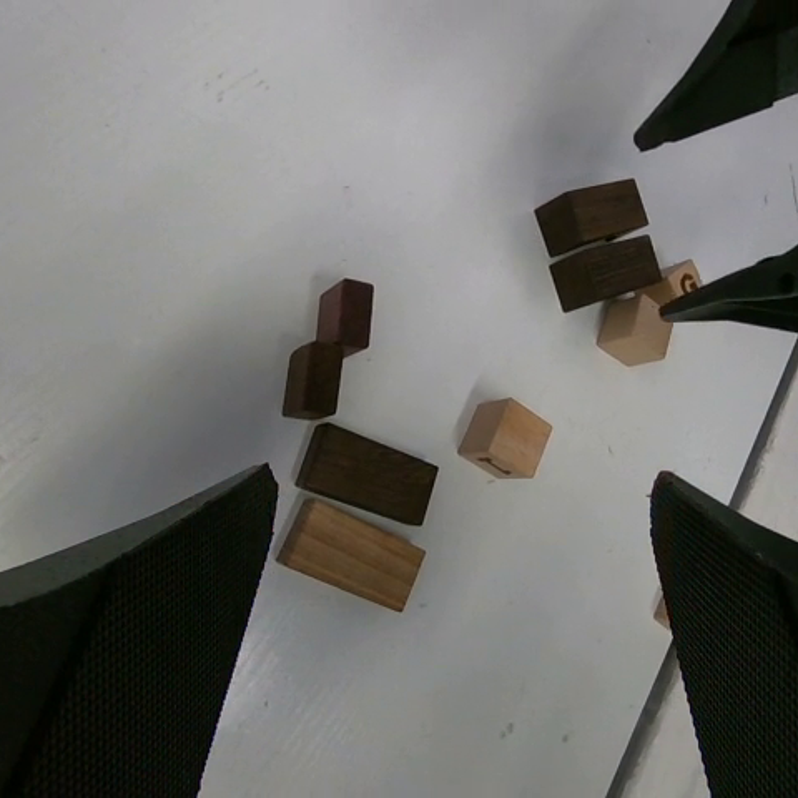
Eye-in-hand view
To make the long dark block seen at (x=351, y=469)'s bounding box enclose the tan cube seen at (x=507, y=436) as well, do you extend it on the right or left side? Right
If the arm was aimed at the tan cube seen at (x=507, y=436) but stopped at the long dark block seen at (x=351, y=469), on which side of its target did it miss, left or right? Left
